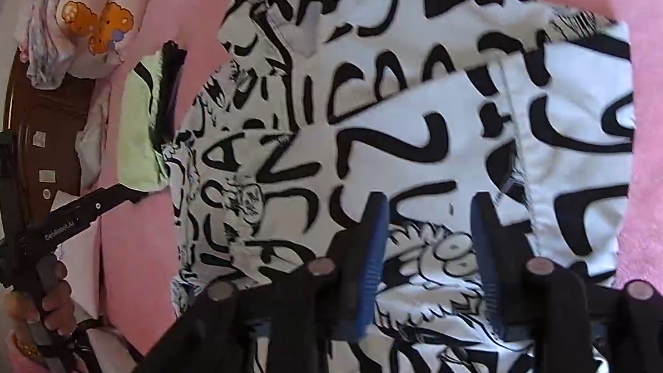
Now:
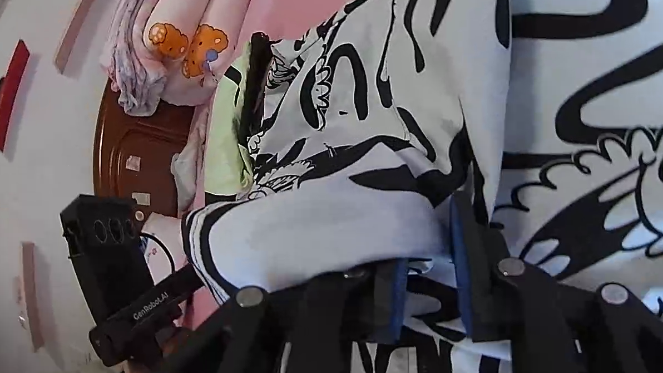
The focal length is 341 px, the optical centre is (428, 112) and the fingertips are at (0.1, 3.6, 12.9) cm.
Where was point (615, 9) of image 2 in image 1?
[428, 148]
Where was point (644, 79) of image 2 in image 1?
[435, 195]
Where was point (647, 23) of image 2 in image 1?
[444, 164]
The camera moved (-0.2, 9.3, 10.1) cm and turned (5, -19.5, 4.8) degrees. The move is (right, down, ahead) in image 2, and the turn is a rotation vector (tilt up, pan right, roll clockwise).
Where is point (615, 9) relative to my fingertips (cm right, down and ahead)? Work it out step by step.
Same point in image 1: (428, 148)
Lens distortion: too large to triangulate
Estimated depth ~ 14.5 cm
Right of the camera ~ 9.3 cm
Down from the camera ~ -5.1 cm
From the fingertips = (right, down, depth) - fingertips = (9.3, -5.1, 14.5) - (0.1, 3.6, 12.9) = (9.2, -8.7, 1.6) cm
Between the fingers? no
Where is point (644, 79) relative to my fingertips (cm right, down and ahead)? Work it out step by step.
Same point in image 1: (435, 195)
Lens distortion: significant, but it mostly cancels in the depth
Without the rotation = (435, 195) rotated by (-5, 19.5, -4.8) degrees = (568, 229)
Disparity in y = 229 - 79 = 150 px
Pixels from centre = 229 - 112 = 117 px
Depth = (focal length * move down - pixels from centre * move ahead) / disparity = (341 * 9.3 - 117 * 10.1) / 150 = (3171.3 - 1181.7) / 150 = 1989.6 / 150 = 13.3 cm
Right of the camera ~ 9.9 cm
Down from the camera ~ -1.5 cm
From the fingertips = (right, down, depth) - fingertips = (9.9, -1.5, 13.3) - (0.1, 3.6, 12.9) = (9.8, -5.1, 0.4) cm
Between the fingers? no
